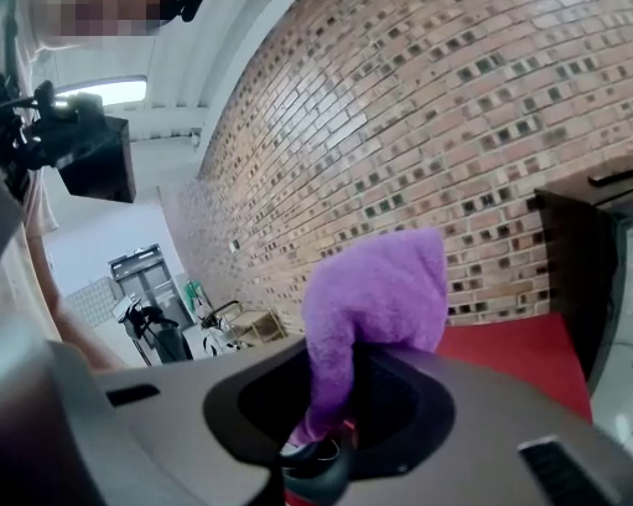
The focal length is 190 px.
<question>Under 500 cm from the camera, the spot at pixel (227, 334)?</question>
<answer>Yes.</answer>
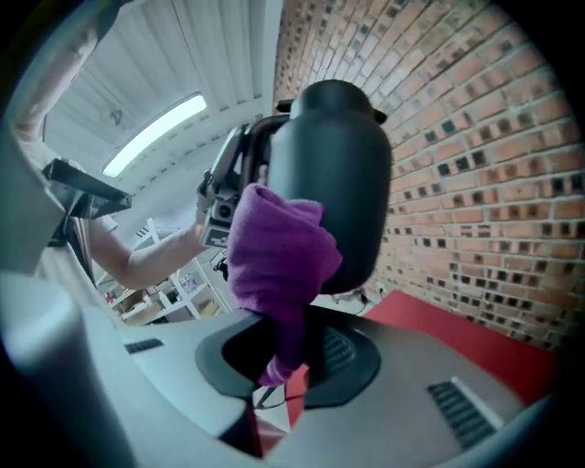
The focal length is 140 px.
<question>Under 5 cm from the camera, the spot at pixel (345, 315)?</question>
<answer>No.</answer>
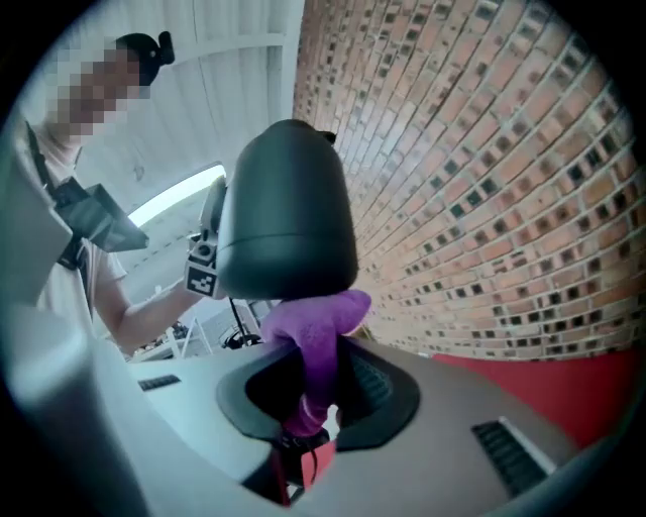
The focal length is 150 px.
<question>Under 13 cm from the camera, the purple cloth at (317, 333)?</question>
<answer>Yes.</answer>
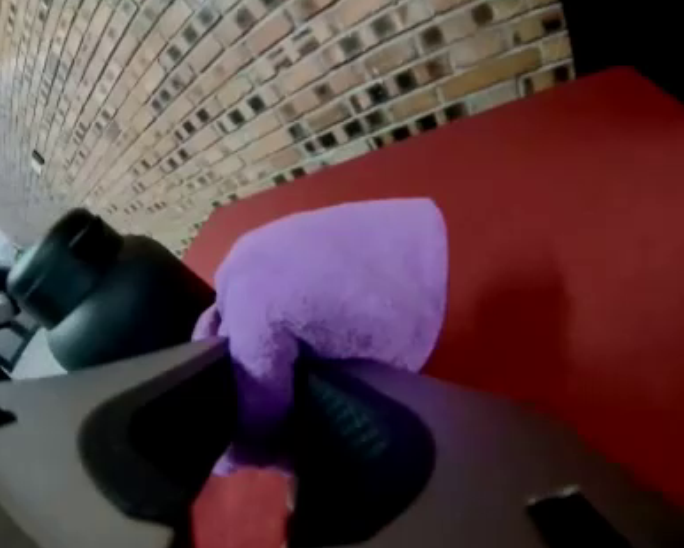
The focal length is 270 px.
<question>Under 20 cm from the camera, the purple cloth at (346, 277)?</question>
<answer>Yes.</answer>
